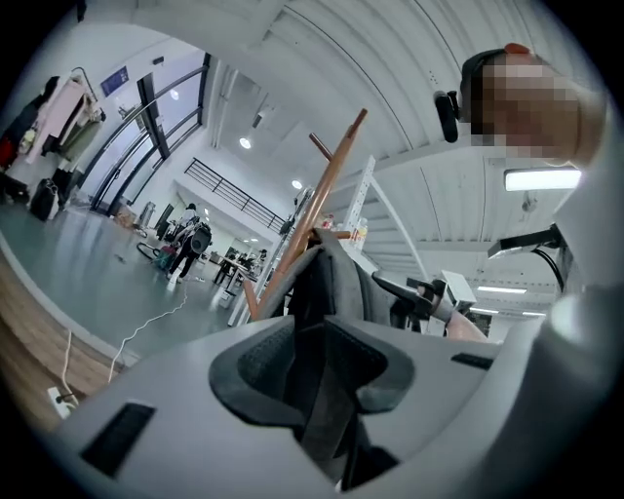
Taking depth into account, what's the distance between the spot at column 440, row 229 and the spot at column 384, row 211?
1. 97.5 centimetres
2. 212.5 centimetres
2. 212.5 centimetres
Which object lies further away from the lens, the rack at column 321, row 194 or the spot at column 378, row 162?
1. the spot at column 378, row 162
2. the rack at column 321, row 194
1. the spot at column 378, row 162
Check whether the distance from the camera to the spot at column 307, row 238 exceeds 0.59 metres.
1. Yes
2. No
2. No
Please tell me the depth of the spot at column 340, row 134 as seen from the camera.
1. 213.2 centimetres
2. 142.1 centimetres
2. 142.1 centimetres
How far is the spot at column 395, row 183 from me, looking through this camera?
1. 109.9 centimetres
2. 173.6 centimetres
2. 173.6 centimetres
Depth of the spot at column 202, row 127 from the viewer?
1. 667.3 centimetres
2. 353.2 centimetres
2. 353.2 centimetres
